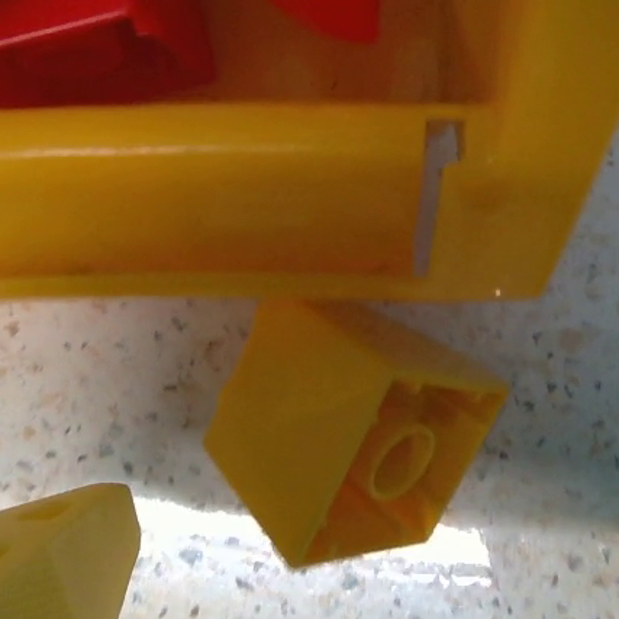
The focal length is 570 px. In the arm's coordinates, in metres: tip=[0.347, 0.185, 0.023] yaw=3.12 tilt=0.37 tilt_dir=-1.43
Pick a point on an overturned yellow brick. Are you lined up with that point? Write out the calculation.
Overturned yellow brick: pixel (355, 442)
Where the gripper would land: (378, 512)
Gap right in the image ≈ -0.002 m
Gap up in the image ≈ 0.019 m
Image right, in the arm's axes = (cos(yaw), sin(yaw)) = (cos(3.12), sin(3.12)) = (-1.000, 0.022)
Image up, in the arm's axes = (-sin(yaw), cos(yaw)) = (-0.022, -1.000)
Move = gap right × image right + gap up × image up = -0.002 × (-1.000, 0.022) + 0.019 × (-0.022, -1.000) = (0.002, -0.019) m
Target = tip + move = (0.347, 0.185) + (0.002, -0.019) = (0.349, 0.166) m
Distance to move = √(0.002² + (-0.019)²) = 0.019 m
Lined up (within 0.02 m)? 0.019 < 0.02, so yes
